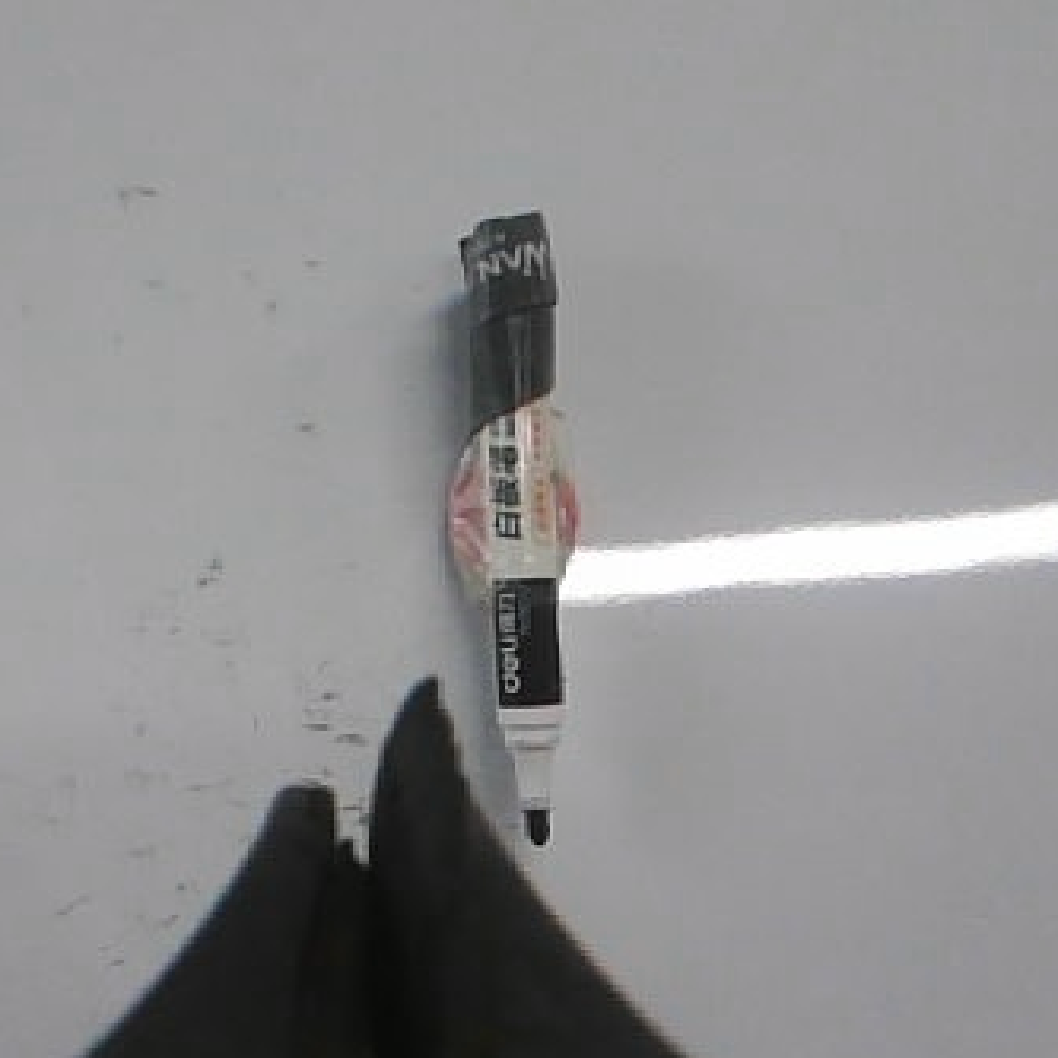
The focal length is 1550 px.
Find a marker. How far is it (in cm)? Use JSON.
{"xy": [509, 500], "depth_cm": 33.5}
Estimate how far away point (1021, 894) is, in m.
0.350
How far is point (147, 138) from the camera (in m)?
0.366
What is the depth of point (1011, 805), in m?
0.351
